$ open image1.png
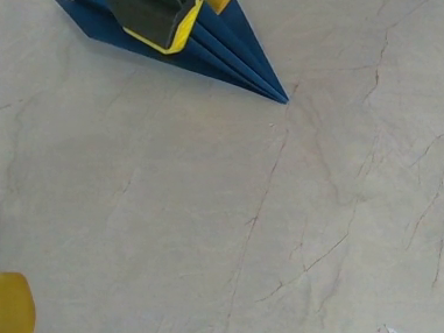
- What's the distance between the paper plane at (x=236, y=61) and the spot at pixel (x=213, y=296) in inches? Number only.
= 5.8
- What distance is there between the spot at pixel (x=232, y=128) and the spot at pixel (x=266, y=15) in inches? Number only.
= 4.0
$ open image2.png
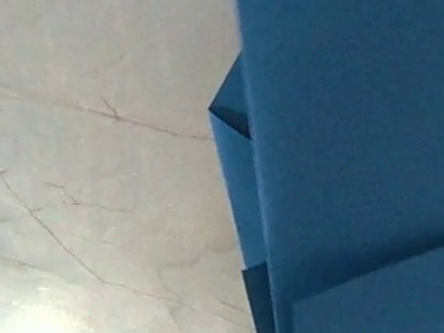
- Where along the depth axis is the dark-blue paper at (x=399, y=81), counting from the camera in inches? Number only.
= 6.1
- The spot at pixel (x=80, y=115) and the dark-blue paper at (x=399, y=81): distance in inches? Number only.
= 3.7
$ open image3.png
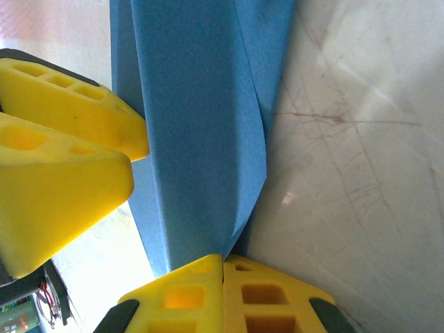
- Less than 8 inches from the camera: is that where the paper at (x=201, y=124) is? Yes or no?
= Yes
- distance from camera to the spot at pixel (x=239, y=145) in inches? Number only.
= 2.9
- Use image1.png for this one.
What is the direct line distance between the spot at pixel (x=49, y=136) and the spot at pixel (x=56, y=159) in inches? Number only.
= 0.7
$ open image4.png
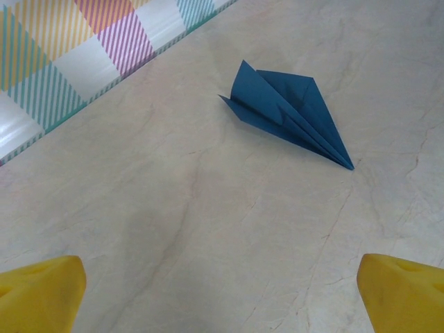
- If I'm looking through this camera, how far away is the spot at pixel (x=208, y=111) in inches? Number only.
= 15.9
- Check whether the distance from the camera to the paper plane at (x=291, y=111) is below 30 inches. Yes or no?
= Yes
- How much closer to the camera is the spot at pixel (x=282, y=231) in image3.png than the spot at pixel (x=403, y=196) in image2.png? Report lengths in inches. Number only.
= 3.5
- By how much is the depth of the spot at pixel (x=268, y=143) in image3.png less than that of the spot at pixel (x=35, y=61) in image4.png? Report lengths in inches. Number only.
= 14.4
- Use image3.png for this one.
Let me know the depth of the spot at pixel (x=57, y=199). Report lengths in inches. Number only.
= 2.7
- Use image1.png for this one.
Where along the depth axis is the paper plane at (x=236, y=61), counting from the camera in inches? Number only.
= 11.8
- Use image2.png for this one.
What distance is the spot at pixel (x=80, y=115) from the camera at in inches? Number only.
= 7.5
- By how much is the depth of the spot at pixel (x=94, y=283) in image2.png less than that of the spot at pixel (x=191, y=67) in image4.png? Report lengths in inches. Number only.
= 11.4
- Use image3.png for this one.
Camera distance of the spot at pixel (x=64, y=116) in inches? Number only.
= 4.2
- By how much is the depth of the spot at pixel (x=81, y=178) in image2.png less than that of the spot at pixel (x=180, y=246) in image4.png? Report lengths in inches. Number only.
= 3.8
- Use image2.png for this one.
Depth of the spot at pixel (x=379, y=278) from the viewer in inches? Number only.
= 6.6
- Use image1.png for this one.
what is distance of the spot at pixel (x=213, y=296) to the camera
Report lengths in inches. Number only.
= 9.6
